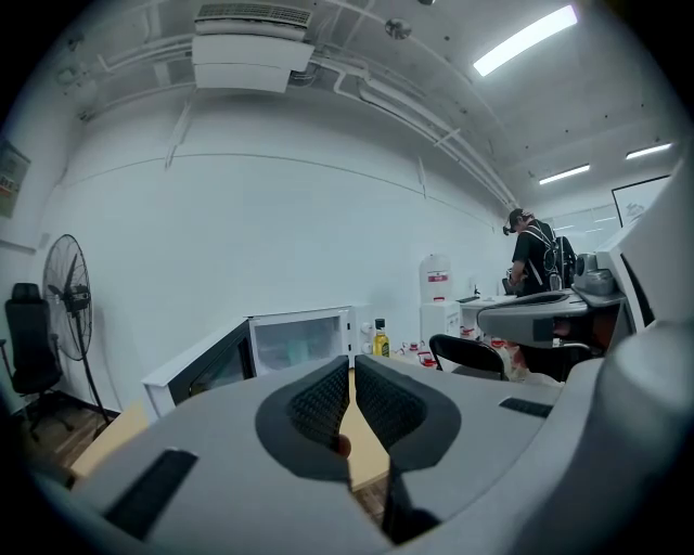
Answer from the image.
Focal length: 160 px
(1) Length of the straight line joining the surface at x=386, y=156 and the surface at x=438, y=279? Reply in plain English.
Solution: The segment joining the surface at x=386, y=156 and the surface at x=438, y=279 has a length of 1.49 m.
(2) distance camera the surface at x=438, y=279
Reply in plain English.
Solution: The surface at x=438, y=279 appears at a camera distance of 1.48 m.
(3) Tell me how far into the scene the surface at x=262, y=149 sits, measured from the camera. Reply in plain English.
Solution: The camera sees the surface at x=262, y=149 at a depth of 1.04 m.
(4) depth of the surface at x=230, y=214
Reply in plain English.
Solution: The surface at x=230, y=214 is at a depth of 0.93 m.
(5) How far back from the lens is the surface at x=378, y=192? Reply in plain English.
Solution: The distance between the lens and the surface at x=378, y=192 is 1.51 m.
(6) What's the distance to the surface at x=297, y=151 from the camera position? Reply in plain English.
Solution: The distance between the lens and the surface at x=297, y=151 is 1.17 m.
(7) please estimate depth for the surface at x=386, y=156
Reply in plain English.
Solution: The camera is separated from the surface at x=386, y=156 by 1.63 m.
